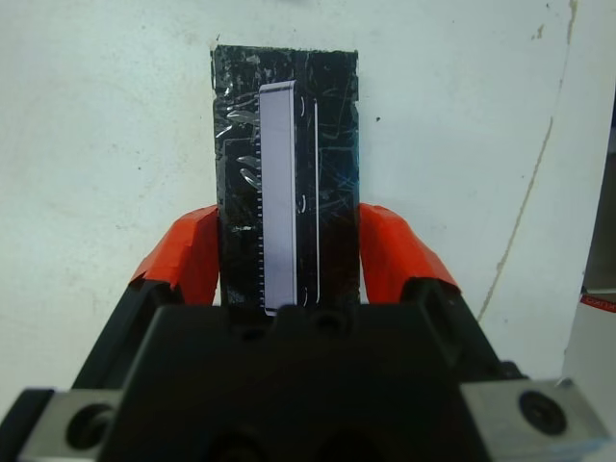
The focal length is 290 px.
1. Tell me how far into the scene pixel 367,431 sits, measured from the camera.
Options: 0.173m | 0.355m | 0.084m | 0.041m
0.041m
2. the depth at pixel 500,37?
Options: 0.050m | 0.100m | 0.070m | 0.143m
0.143m
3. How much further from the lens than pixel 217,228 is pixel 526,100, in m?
0.034m
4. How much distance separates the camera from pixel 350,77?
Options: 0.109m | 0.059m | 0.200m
0.109m
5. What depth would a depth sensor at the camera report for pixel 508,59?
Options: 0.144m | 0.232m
0.144m
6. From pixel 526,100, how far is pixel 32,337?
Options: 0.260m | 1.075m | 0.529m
0.260m
